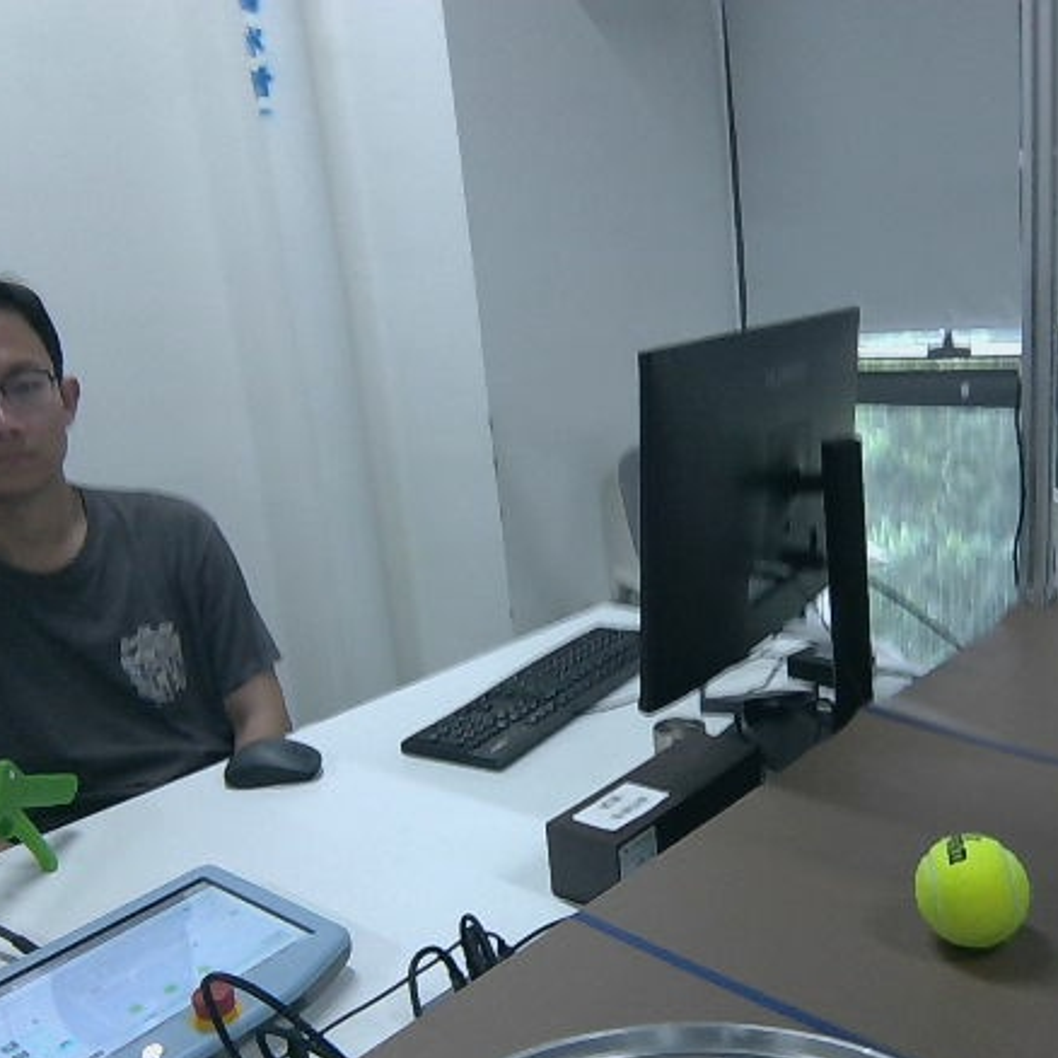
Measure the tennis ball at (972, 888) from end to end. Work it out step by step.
True size ≈ 6.7 cm
Opposite edges: (972, 834), (972, 948)
Size in the image = 948 − 834 = 114 px
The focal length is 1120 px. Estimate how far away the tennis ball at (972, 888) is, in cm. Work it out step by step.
Distance from the camera = focal length × true size ÷ size in the image = 1120 × 6.7 ÷ 114 = 65.8 cm
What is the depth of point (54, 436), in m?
1.356
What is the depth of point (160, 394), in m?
2.376
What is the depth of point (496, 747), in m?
1.240
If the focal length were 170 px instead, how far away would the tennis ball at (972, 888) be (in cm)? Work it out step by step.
Distance from the camera = focal length × true size ÷ size in the image = 170 × 6.7 ÷ 114 = 10.0 cm
